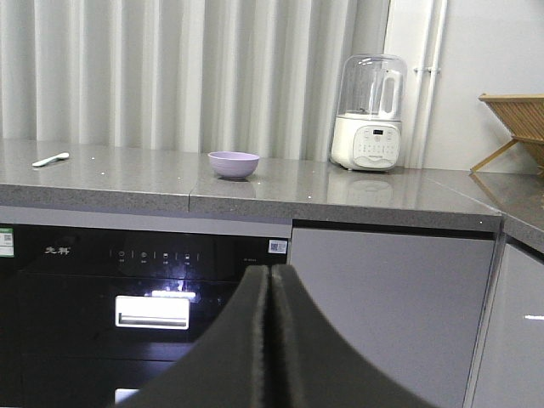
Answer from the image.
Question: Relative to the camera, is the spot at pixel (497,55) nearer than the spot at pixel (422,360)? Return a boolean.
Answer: false

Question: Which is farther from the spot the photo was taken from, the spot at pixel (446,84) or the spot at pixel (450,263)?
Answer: the spot at pixel (446,84)

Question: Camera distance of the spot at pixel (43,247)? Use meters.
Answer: 0.92 m

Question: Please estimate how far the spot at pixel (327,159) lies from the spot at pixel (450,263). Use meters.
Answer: 0.66 m

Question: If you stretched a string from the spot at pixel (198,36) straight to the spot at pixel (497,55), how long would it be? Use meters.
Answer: 1.03 m

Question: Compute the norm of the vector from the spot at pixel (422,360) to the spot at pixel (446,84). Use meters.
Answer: 0.95 m

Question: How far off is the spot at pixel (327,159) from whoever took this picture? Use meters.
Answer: 1.53 m

